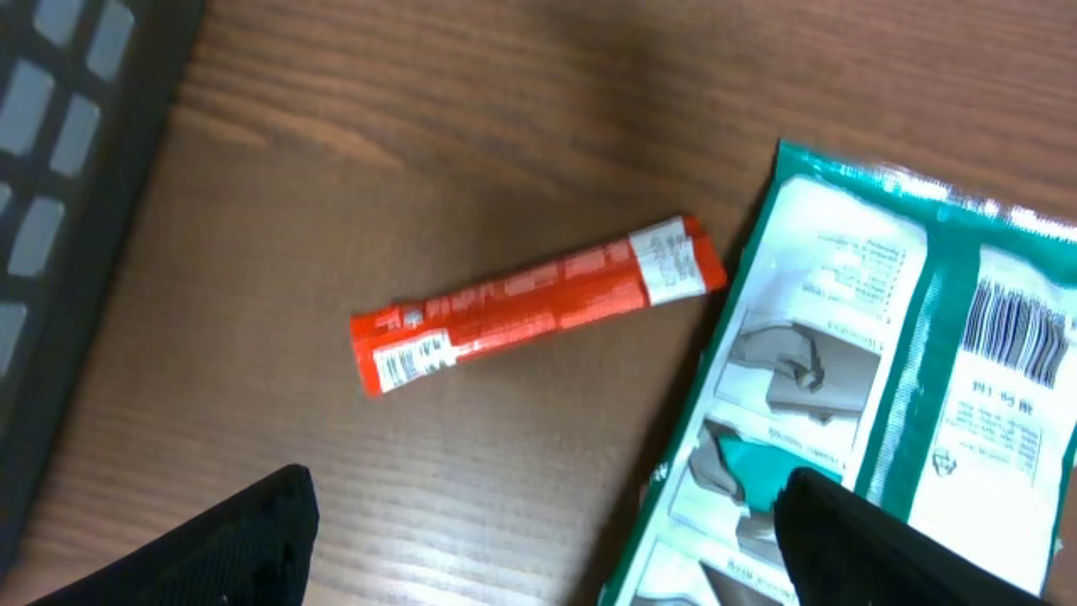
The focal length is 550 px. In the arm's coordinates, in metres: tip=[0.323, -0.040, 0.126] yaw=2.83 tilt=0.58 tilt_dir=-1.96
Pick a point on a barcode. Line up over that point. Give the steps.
Barcode: pixel (1015, 329)
Where the gripper would land: (522, 422)
Offset right in the image ~ 0.184 m
Offset up in the image ~ 0.038 m
Image right, in the arm's axes = (cos(yaw), sin(yaw)) = (cos(2.83), sin(2.83)) = (-0.952, 0.307)
Image up, in the arm's axes = (-sin(yaw), cos(yaw)) = (-0.307, -0.952)
Move = offset right * image right + offset up * image up = 0.184 * (-0.952, 0.307) + 0.038 * (-0.307, -0.952) = (-0.187, 0.020) m
New position = tip + move = (0.323, -0.040) + (-0.187, 0.020) = (0.136, -0.020) m
Length of the move = sqrt((-0.187)**2 + 0.020**2) = 0.188 m
Lined up before moving (within 0.02 m)? 0.188 >= 0.02, so no
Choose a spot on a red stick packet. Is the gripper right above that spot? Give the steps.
Red stick packet: pixel (657, 268)
Where the gripper would land: (522, 422)
Offset right in the image ~ 0.055 m
Offset up in the image ~ 0.064 m
Image right, in the arm's axes = (cos(yaw), sin(yaw)) = (cos(2.83), sin(2.83)) = (-0.952, 0.307)
Image up, in the arm's axes = (-sin(yaw), cos(yaw)) = (-0.307, -0.952)
Move = offset right * image right + offset up * image up = 0.055 * (-0.952, 0.307) + 0.064 * (-0.307, -0.952) = (-0.072, -0.044) m
New position = tip + move = (0.323, -0.040) + (-0.072, -0.044) = (0.251, -0.084) m
Length of the move = sqrt((-0.072)**2 + (-0.044)**2) = 0.084 m
Lined up (within 0.02 m)? 0.084 >= 0.02, so no
